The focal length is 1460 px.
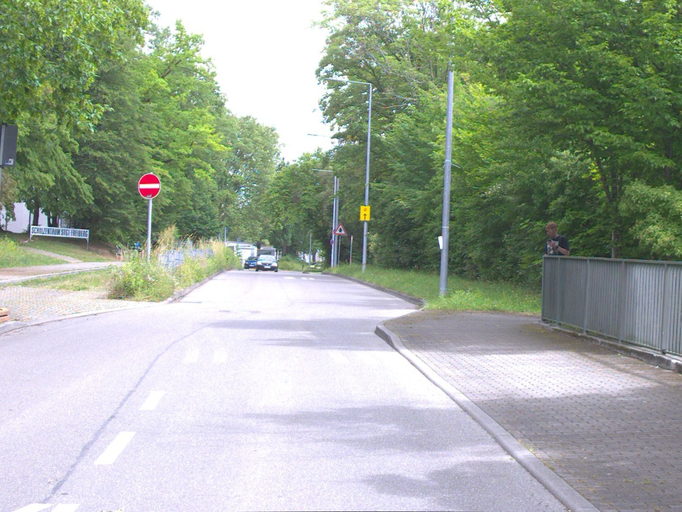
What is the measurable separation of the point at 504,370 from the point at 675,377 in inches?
78.6

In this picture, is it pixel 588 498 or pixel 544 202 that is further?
pixel 544 202

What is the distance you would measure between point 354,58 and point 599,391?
52285mm

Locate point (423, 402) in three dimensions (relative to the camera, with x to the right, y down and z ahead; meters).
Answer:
(0.76, 1.34, 13.47)

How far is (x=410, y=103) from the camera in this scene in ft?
213

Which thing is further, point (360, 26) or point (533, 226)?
point (360, 26)

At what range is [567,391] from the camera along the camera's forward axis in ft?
46.8

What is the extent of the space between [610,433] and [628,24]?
9306 millimetres

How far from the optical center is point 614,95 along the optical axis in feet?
68.1

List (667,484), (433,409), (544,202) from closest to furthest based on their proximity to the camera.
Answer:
(667,484)
(433,409)
(544,202)

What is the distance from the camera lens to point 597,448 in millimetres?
10642

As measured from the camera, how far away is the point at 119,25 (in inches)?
810

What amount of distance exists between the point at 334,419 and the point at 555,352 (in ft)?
24.0

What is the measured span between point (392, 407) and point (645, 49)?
8.74 m

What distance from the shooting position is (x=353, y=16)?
6260 centimetres

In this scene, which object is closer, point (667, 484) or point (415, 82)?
point (667, 484)

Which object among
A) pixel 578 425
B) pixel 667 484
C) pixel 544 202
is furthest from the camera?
pixel 544 202

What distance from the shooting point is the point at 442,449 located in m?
10.6

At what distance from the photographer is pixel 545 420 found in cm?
1209

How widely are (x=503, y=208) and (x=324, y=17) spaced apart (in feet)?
74.7

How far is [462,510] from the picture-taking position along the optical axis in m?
8.27

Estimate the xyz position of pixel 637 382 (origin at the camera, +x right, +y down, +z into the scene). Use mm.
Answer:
(3039, 1283, 14975)

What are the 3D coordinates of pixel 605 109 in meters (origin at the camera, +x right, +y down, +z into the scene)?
(3.67, -2.02, 20.27)
